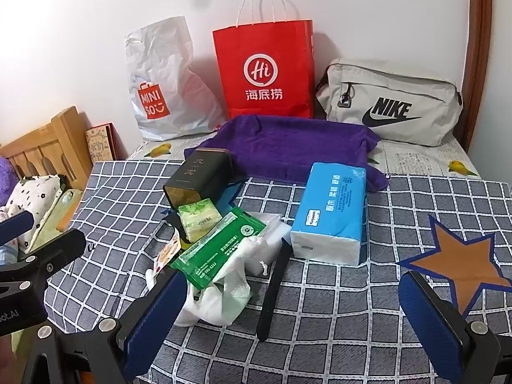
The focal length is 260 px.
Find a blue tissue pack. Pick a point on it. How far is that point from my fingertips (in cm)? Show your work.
Where the fingertips would meet: pixel (294, 269), depth ≈ 12.9 cm
Blue tissue pack: pixel (327, 230), depth ≈ 30.9 cm
Ahead = object depth - fingertip depth = 30.9 - 12.9 = 18.0 cm
Right of the fingertips ≈ 4.1 cm
Down from the fingertips ≈ 0.2 cm
Straight-line distance = √(ahead² + right² + down²) = √(18.0² + 4.1² + 0.2²) = 18.5 cm
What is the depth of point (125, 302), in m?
0.288
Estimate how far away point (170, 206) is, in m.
0.441
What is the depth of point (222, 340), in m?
0.261
